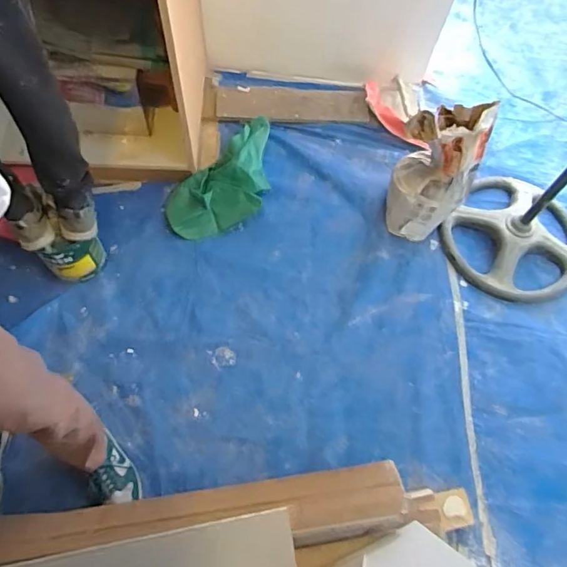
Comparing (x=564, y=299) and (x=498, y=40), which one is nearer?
(x=564, y=299)

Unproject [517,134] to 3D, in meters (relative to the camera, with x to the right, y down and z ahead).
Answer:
(0.913, -0.580, 1.815)

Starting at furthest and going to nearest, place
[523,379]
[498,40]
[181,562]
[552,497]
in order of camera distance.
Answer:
[498,40], [523,379], [552,497], [181,562]

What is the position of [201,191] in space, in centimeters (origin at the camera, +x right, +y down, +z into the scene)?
(-26.9, -30.0, 152.0)

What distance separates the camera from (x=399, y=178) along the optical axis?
147.2cm

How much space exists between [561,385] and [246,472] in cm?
95.1

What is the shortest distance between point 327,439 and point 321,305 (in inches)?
15.99

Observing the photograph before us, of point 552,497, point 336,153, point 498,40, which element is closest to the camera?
point 552,497

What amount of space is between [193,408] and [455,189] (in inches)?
39.93

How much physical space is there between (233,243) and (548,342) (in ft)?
3.380

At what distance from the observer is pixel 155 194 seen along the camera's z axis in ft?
5.230

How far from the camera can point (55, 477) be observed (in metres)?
1.231

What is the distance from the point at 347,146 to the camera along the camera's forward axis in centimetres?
171.5

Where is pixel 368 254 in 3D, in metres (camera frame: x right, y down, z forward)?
(0.283, -0.096, 1.537)

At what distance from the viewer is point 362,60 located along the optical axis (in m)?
1.835

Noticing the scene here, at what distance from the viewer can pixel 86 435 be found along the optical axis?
100.4cm

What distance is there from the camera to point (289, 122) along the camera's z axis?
68.31 inches

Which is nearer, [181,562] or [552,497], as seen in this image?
[181,562]

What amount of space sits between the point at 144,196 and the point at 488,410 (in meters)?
1.276

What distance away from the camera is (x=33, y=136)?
1.007m

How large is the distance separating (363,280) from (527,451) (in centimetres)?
66.8

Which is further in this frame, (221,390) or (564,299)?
(564,299)

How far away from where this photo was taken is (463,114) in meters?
1.218
